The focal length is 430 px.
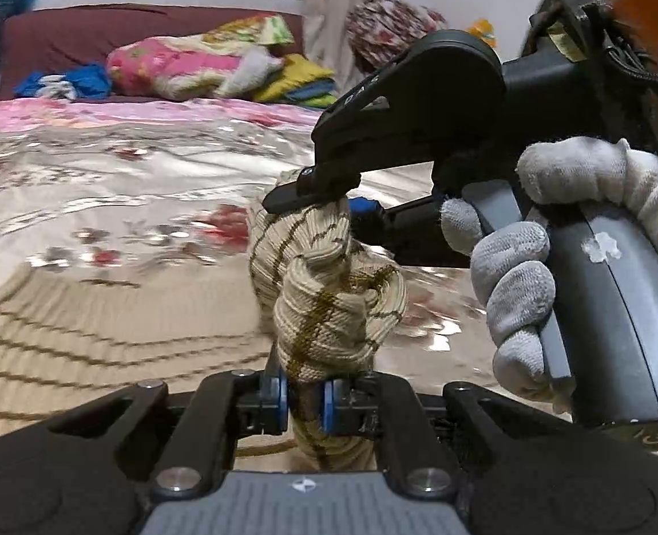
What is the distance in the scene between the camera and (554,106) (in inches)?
5.74

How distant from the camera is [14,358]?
0.219 m

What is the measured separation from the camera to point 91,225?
0.415m

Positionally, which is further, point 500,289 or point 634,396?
point 500,289

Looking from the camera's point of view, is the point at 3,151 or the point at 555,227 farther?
the point at 3,151

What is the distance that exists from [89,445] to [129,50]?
1.871 metres

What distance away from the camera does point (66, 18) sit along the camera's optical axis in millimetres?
1520

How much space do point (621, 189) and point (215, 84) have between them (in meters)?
1.599

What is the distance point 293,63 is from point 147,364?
69.48 inches

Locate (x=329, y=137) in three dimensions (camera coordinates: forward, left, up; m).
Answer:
(0.189, -0.001, 0.059)

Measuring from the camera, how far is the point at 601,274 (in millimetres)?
120

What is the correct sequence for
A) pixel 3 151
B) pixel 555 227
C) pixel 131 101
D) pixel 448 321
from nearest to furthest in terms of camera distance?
pixel 555 227 < pixel 448 321 < pixel 3 151 < pixel 131 101

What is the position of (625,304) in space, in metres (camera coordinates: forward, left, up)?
(0.111, -0.094, -0.012)

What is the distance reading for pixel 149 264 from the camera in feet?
1.179

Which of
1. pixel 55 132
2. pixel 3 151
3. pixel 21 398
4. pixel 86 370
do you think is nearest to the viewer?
pixel 21 398

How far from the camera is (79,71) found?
1.522 meters

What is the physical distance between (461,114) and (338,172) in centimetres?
6.5

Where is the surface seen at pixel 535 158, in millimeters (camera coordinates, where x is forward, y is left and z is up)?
(137, -74, 38)

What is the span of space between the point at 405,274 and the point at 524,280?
316 mm

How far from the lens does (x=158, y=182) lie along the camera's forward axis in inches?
21.54

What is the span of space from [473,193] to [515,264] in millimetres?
45

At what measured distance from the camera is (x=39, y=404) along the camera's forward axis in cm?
19.8

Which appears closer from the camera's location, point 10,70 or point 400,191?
point 400,191
